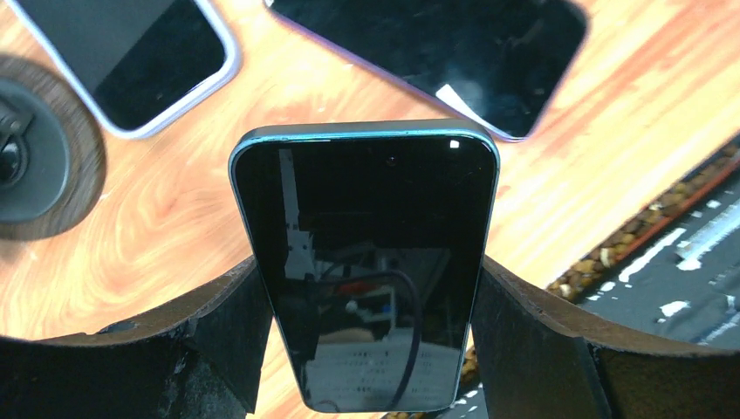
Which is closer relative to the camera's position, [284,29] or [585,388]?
[585,388]

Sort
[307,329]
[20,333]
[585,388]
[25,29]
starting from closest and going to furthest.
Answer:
1. [585,388]
2. [307,329]
3. [25,29]
4. [20,333]

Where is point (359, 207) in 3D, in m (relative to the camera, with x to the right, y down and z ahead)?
(-0.005, -0.002, 0.103)

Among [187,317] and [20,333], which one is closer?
[187,317]

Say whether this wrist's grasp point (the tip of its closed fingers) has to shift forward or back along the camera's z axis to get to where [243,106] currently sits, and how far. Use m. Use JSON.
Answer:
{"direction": "forward", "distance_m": 0.042}

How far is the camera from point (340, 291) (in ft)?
0.398

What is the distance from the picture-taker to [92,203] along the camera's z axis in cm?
19.7

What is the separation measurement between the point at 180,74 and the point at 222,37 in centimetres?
2.7

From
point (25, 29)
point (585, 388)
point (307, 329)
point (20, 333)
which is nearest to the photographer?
point (585, 388)

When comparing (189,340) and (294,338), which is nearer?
(189,340)

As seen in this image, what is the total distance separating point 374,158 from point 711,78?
205mm

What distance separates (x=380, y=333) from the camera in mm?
133

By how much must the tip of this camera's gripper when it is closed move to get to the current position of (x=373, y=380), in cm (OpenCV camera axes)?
(0.0, 4.9, 0.1)

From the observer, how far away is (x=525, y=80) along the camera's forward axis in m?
0.181

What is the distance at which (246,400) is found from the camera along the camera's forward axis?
0.108 metres

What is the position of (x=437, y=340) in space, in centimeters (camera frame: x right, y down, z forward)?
(2.2, 4.5, 13.5)

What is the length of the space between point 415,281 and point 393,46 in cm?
11.8

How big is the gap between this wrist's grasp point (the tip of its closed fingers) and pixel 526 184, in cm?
10.1

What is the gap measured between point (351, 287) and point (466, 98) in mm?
113

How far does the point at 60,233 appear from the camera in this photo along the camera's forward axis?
0.651ft

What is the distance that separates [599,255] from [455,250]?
0.523 feet

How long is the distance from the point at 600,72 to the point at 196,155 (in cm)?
21.2

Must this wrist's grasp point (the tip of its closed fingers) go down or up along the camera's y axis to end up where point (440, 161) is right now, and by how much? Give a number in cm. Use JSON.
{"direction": "up", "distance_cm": 3.1}

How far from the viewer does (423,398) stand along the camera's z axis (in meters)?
0.157

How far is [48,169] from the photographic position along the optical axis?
18.6 cm

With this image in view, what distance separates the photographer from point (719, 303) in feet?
0.698

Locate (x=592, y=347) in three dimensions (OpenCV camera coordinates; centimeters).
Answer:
(3.7, 2.3, 6.5)
